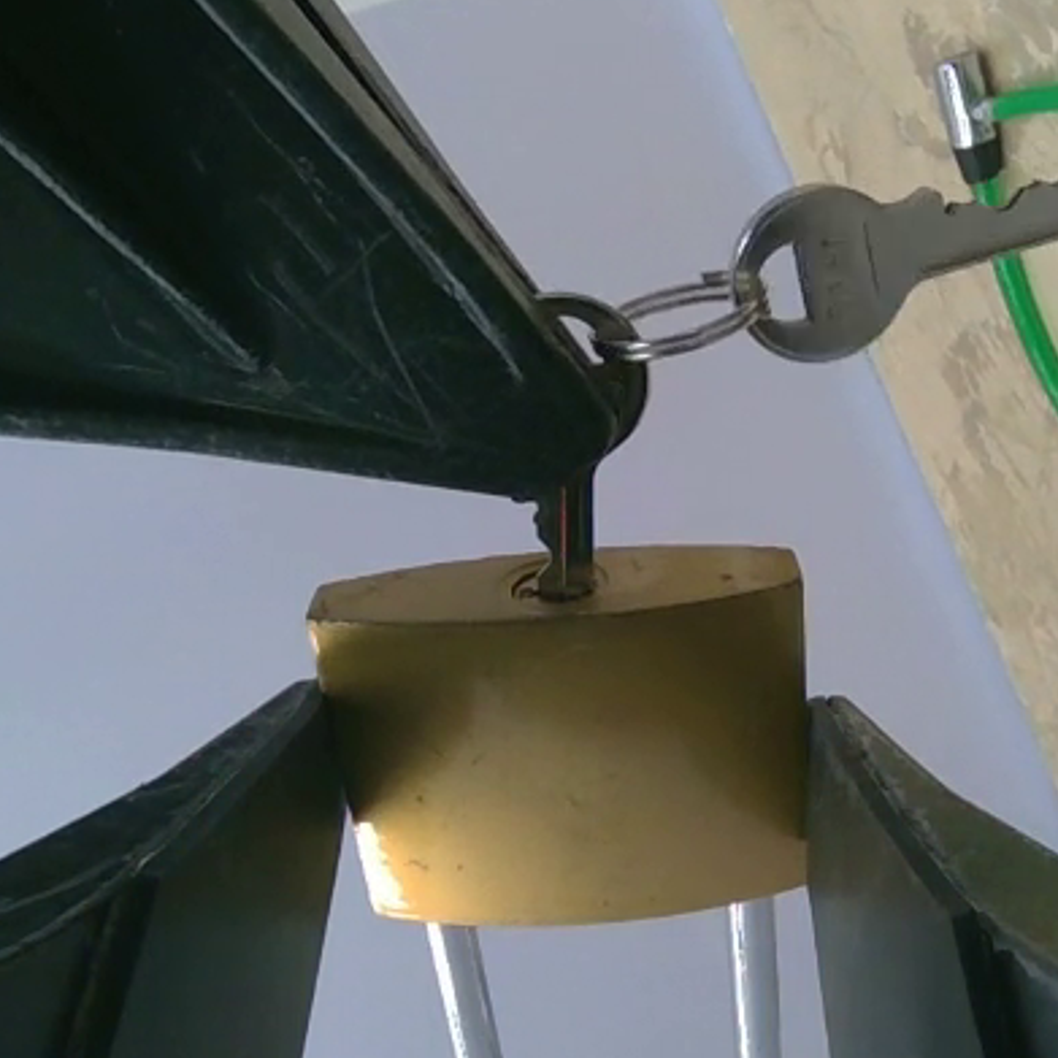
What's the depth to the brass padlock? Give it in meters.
0.126 meters.
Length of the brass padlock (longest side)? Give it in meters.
0.053 meters.
